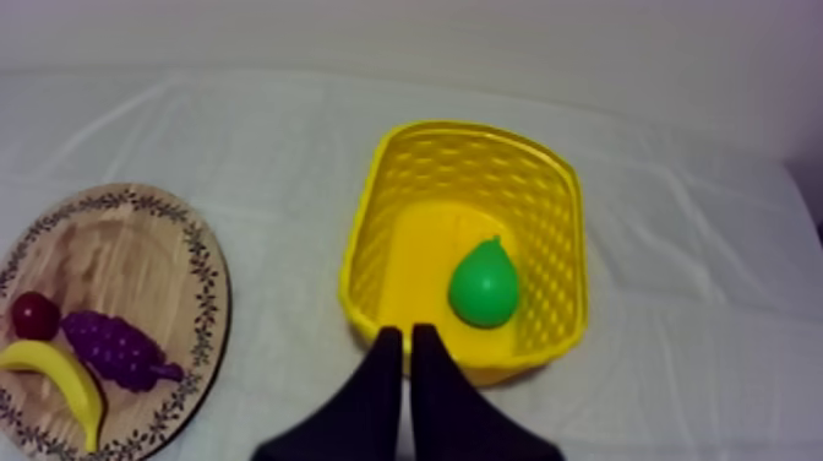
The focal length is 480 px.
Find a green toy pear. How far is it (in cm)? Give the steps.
Location: (484, 285)
Opposite edges: (466, 256), (502, 324)
Size in pixels = √((502 − 466)² + (324 − 256)²) = 77 px
Actual size ≈ 6.7 cm
Distance from the camera = focal length × actual size ÷ size in pixels = 480 × 6.7 ÷ 77 = 41.8 cm
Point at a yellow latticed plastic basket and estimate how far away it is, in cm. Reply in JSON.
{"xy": [554, 221], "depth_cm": 41.8}
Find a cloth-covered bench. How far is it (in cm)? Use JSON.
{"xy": [270, 136], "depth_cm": 51.1}
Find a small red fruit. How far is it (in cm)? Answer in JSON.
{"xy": [34, 315], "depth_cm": 32.8}
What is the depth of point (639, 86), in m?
0.57
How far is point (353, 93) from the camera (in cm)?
56.1
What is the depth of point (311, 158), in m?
0.50
